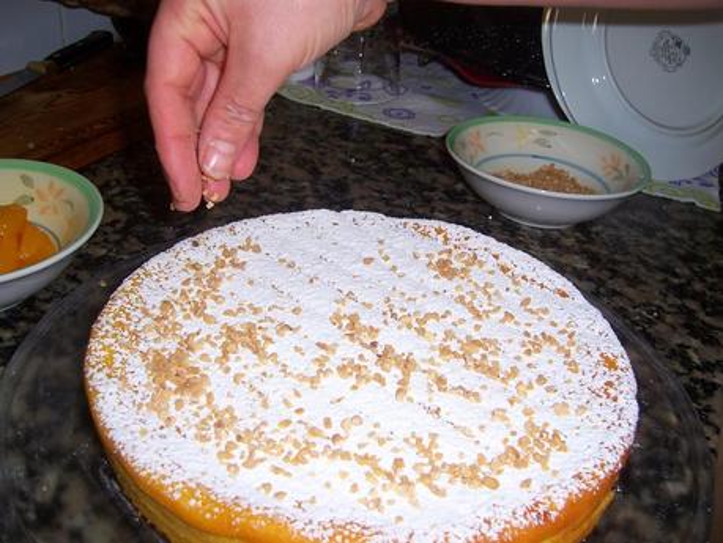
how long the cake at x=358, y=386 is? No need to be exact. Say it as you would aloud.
twenty-five centimetres
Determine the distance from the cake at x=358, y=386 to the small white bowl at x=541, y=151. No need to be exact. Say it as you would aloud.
thirty-three centimetres
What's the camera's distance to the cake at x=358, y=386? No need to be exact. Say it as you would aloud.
fifty-one centimetres
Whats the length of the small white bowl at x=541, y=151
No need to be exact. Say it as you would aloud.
fourteen centimetres
